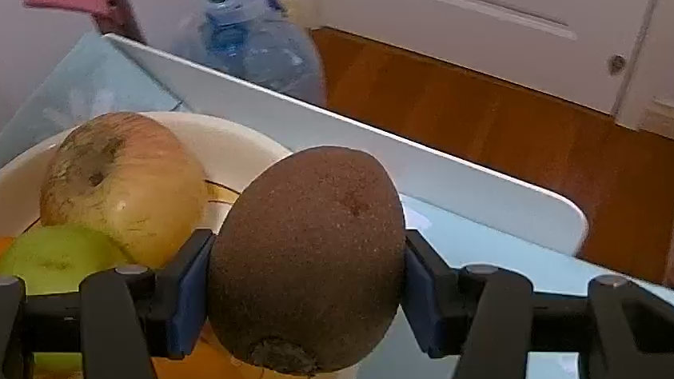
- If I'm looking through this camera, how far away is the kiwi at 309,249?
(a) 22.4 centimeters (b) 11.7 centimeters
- b
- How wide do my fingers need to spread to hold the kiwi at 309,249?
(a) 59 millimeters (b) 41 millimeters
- b
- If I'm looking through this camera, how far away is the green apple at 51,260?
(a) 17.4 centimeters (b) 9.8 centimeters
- a
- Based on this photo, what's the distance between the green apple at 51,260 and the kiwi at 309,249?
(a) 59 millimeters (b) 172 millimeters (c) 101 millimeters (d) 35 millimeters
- c
